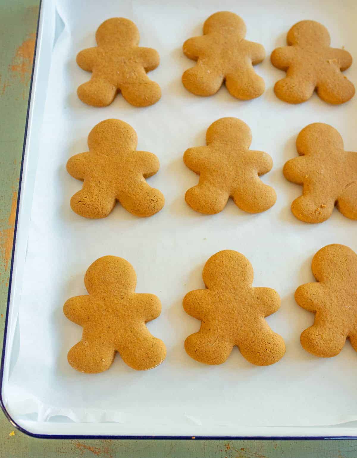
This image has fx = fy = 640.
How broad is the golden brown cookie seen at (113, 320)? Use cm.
7.7 cm
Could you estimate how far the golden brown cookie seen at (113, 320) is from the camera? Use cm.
45.0 cm
